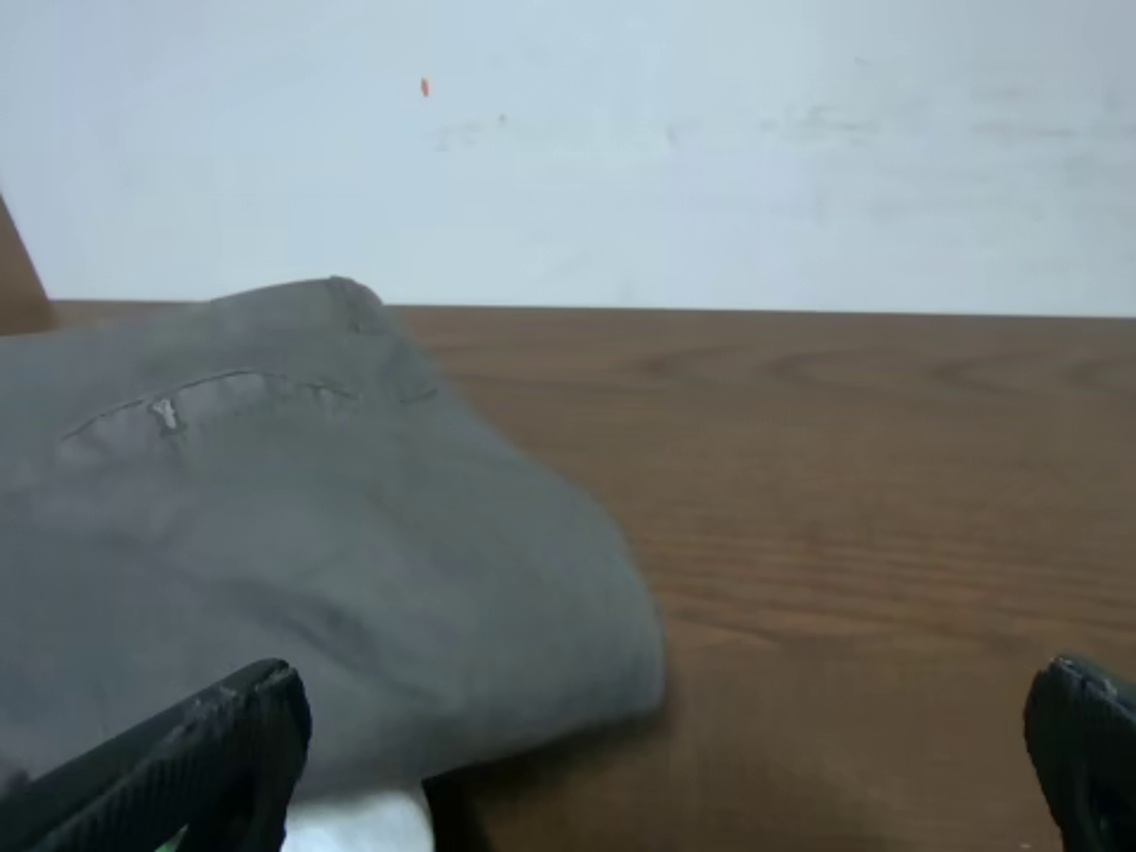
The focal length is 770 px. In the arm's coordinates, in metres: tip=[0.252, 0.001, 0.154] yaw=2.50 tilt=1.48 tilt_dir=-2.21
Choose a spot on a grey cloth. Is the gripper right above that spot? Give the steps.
Grey cloth: at (216, 488)
Spot straight below the gripper: below the picture
Error right in the picture: about -0.123 m
Error up in the picture: about 0.106 m
Picture right, in the arm's axes = (cos(yaw), sin(yaw)) = (cos(2.50), sin(2.50)) = (-0.801, 0.598)
Picture up, in the arm's axes = (-sin(yaw), cos(yaw)) = (-0.598, -0.801)
Move = error right * picture right + error up * picture up = -0.123 * (-0.801, 0.598) + 0.106 * (-0.598, -0.801) = (0.035, -0.158) m
Goal = tip + move = (0.252, 0.001) + (0.035, -0.158) = (0.287, -0.157) m
Length of the move = sqrt(0.035^2 + (-0.158)^2) = 0.162 m
Lined up (within 0.02 m)? 0.162 >= 0.02, so no
